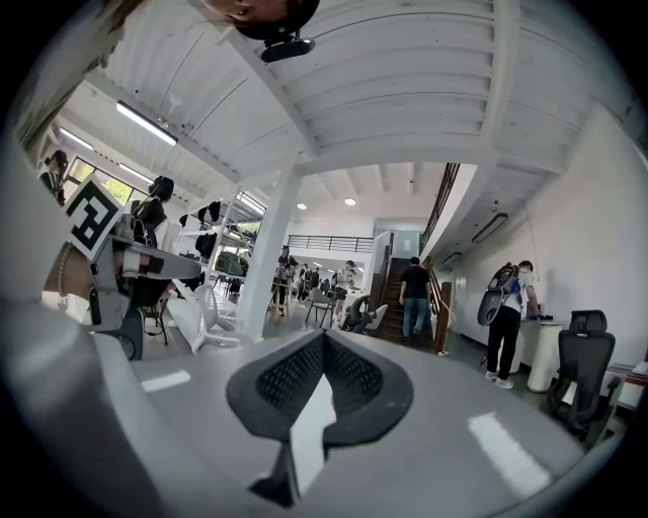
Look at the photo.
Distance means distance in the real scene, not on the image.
From the point at (305,162), how far is the point at (270,172)? Answer: That's roughly 0.69 meters.
From the point at (291,155), how far is the point at (447,234)? Answer: That's roughly 3.34 meters.
From the point at (407,339), how far is the point at (341,142)? Answer: That's roughly 3.54 meters.
Need the camera-distance difference: the point at (407,339) minus the point at (270,172). Answer: By about 0.45 meters.
Give the depth of the point at (305,162) relative to the camera. Answer: That's 1.84 meters.
How far off is the point at (341,142) from whoever took this picture? Answer: Approximately 1.67 meters.
Which is closer to where the photo was taken from, the point at (403,156) or the point at (447,234)? Answer: That would be the point at (403,156).
Looking at this photo, what's the depth of the point at (291,155)? Answer: Depth: 2.01 meters.
